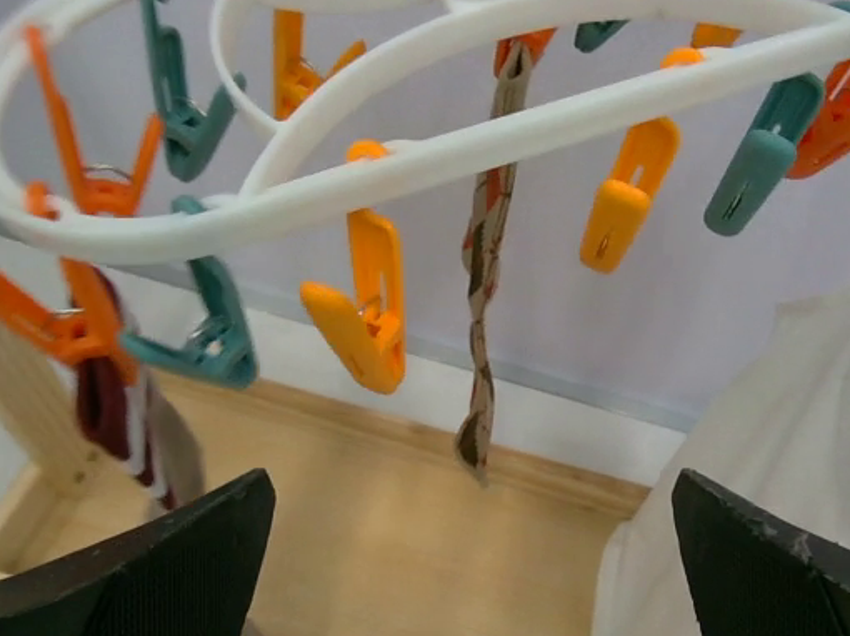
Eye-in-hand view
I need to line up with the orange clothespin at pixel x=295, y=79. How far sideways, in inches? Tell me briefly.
2.5 inches to the left, approximately.
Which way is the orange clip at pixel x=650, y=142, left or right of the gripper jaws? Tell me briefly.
Right!
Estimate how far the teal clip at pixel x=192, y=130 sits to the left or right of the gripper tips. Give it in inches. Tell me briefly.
3.7 inches to the left.
